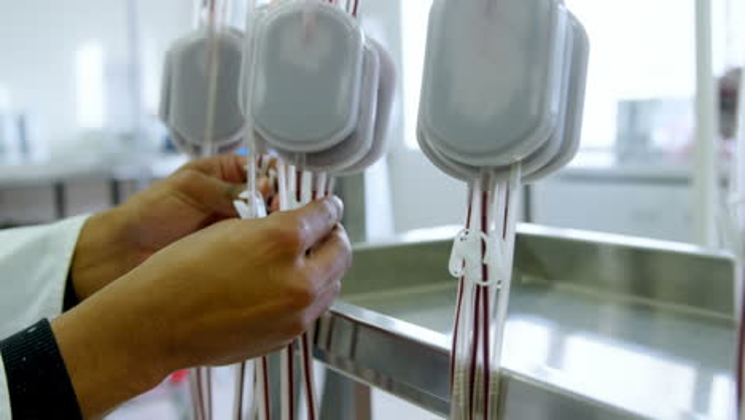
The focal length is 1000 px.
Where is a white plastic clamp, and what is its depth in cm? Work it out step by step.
Pixel: (479, 256)
Opposite edges: (452, 244), (508, 272)
Apparent size = √((508 − 452)² + (272 − 244)²) = 63 px
Physical size ≈ 4.3 cm
Depth = focal length × physical size / apparent size = 1000 × 4.3 / 63 = 68.3 cm
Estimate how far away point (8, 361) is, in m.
0.74
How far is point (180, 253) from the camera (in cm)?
74.5
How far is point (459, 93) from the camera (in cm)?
66.3
